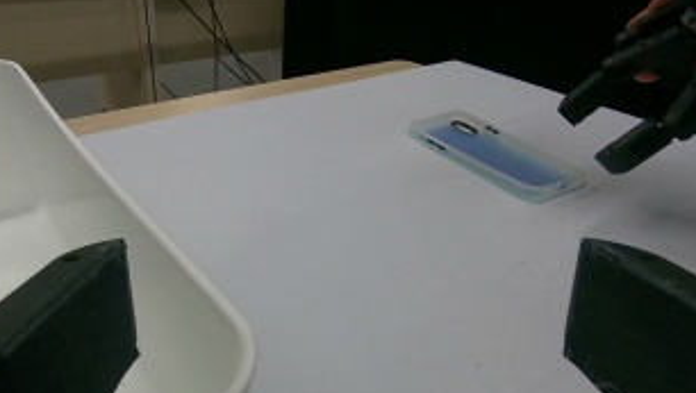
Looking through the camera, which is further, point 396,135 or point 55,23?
point 55,23

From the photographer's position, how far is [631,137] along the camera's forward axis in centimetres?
33.9

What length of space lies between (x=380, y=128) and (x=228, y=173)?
0.171 meters

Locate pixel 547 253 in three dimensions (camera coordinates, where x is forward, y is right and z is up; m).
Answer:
(0.331, 0.129, -0.038)

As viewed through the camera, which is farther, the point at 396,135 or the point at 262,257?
the point at 396,135

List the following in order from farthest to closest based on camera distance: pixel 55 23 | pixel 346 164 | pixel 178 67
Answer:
pixel 178 67 > pixel 55 23 > pixel 346 164

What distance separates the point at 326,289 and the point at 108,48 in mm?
1500

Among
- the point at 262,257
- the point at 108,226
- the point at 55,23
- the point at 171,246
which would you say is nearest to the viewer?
the point at 171,246

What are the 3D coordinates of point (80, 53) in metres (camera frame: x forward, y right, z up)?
(1.434, -0.800, 0.429)

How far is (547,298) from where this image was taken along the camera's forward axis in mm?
290

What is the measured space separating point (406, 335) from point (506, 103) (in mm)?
408

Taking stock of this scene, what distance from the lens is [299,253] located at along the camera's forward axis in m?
0.302

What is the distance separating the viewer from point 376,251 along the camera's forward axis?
312 millimetres

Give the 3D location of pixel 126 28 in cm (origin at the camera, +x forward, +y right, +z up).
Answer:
(149.9, -68.7, 52.1)

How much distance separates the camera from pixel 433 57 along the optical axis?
1.359 m

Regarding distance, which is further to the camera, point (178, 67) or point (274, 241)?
point (178, 67)

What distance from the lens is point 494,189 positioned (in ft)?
1.318

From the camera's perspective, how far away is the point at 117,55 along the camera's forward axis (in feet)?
4.961

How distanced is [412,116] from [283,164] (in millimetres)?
180

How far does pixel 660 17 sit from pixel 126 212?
1.227ft

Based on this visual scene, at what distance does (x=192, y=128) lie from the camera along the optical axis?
1.454 feet

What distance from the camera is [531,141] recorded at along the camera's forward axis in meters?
0.496

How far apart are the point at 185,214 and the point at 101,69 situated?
55.35 inches
